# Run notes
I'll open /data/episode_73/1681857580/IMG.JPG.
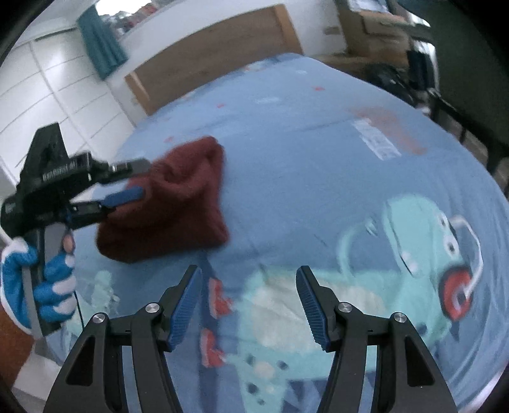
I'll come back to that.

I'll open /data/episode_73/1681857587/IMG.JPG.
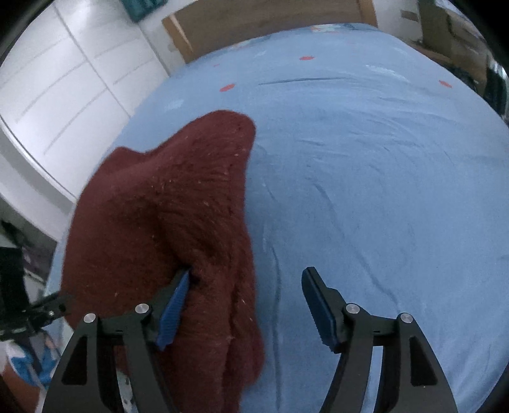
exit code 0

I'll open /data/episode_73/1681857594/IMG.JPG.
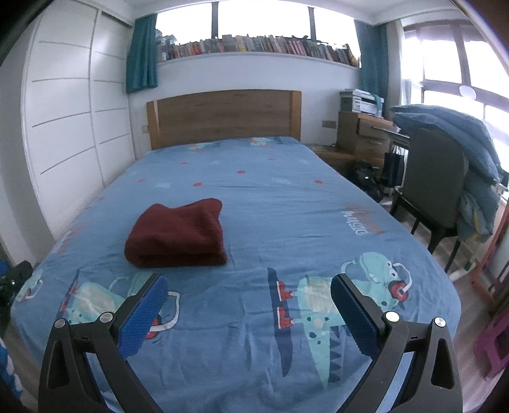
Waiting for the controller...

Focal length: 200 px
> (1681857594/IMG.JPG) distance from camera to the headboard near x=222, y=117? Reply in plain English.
I'd say 173.2 cm.
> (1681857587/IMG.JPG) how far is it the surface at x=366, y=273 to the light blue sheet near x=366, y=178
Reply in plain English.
Roughly 8.8 cm in a straight line.
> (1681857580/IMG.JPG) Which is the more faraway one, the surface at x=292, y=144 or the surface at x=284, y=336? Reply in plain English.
The surface at x=292, y=144, it's more distant.
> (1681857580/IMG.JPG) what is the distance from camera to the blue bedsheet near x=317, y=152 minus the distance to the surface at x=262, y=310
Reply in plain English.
Estimated 12.0 cm.
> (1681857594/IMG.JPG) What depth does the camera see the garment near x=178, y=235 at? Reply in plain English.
Its depth is about 43.2 cm.
